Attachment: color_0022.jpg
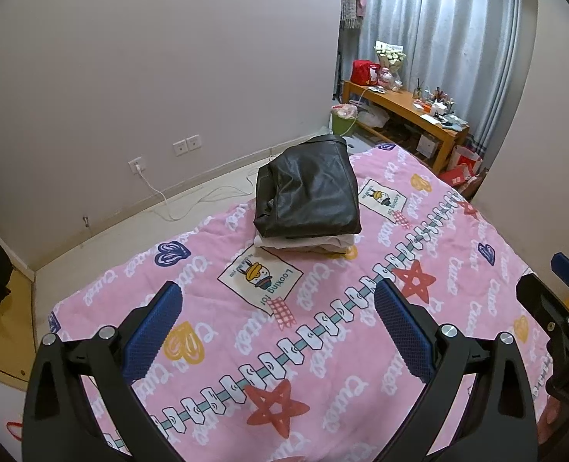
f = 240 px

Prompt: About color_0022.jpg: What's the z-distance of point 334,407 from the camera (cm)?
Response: 49.8

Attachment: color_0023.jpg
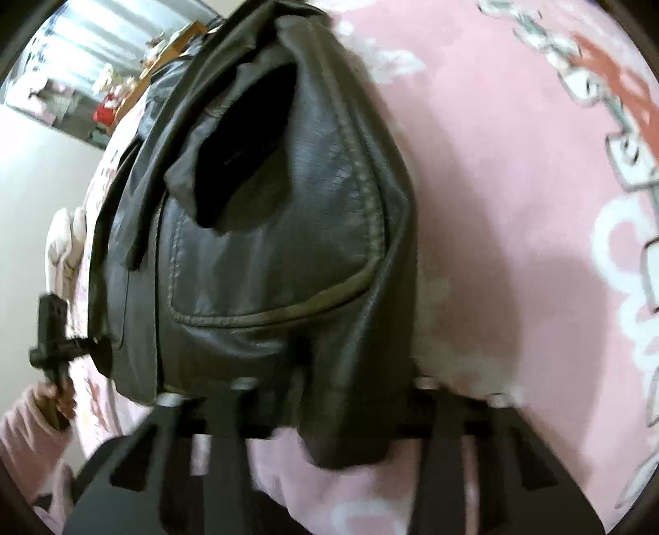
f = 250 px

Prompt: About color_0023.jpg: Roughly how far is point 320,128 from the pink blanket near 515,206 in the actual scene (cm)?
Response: 9.3

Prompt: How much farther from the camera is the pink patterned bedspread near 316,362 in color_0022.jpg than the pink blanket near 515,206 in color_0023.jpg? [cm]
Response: 48.9

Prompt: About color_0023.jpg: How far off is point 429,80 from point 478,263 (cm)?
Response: 12.1

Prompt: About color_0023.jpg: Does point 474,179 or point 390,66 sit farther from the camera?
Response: point 390,66

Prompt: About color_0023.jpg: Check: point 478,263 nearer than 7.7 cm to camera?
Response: no

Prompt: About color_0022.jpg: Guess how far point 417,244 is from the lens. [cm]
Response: 83.1

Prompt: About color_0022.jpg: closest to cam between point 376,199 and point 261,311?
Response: point 261,311

